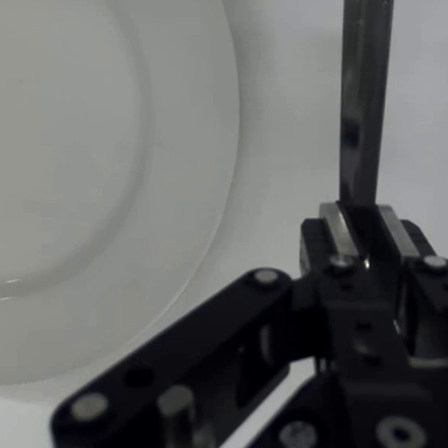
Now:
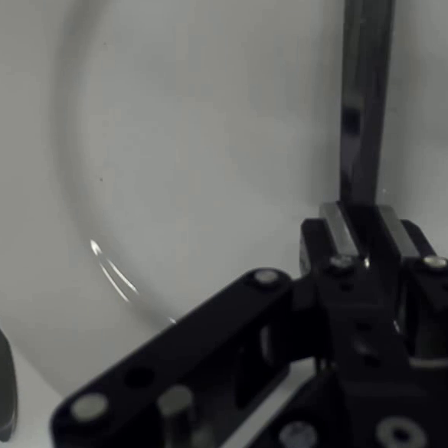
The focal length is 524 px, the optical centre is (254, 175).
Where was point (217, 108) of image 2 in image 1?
out of view
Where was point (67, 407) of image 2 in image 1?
on the gripper
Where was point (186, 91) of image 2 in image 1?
out of view
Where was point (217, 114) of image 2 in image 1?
out of view
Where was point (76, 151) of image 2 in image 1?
out of view
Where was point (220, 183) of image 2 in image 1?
out of view
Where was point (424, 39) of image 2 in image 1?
[35, 28]
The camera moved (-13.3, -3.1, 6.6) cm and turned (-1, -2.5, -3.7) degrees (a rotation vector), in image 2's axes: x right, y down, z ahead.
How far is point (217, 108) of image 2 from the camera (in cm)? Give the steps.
Same point in image 1: out of view, so can't triangulate
Estimated depth ≈ 18.1 cm
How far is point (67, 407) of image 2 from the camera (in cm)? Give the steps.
Same point in image 1: it moves with the camera, so can't triangulate
Estimated depth ≈ 8.1 cm
